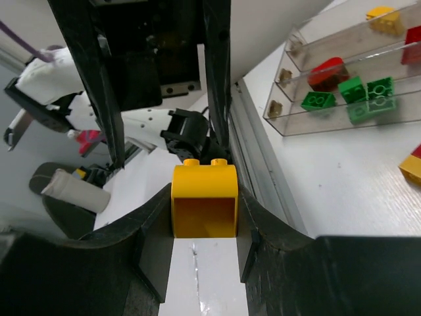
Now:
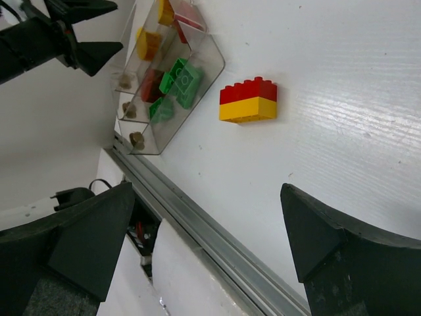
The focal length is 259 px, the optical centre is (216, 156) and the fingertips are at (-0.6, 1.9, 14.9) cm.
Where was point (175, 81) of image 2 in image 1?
[371, 97]
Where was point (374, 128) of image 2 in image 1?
out of view
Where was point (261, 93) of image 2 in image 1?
out of view
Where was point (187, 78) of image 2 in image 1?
[385, 101]
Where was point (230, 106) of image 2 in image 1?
out of view
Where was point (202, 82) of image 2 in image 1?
[390, 113]
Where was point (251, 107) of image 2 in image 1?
out of view
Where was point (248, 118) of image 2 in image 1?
out of view
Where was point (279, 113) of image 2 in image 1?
out of view
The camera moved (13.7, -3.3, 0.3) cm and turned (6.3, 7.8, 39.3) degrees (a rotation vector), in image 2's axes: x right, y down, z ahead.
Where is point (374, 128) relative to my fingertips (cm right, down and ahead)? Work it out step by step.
Same point in image 1: out of view, so can't triangulate
Depth ≈ 21.3 cm
Right of the camera ≈ 13.2 cm
Down from the camera ≈ -2.3 cm
Offset = (right, down, depth) - fingertips = (13.2, -2.3, 21.3) - (-0.6, 1.9, 14.9) = (13.8, -4.2, 6.4) cm
Between the fingers? no
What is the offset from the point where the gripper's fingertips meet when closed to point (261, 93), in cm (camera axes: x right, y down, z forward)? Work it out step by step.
Same point in image 1: out of view, so can't triangulate
Depth ≈ 27.5 cm
Right of the camera = (x - centre x) × depth / focal length = (261 - 216) × 27.5 / 259 = 4.8 cm
Down from the camera = (y - centre y) × depth / focal length = (93 - 156) × 27.5 / 259 = -6.7 cm
Offset = (right, down, depth) - fingertips = (4.8, -6.7, 27.5) - (-0.6, 1.9, 14.9) = (5.4, -8.6, 12.6) cm
Between the fingers? no
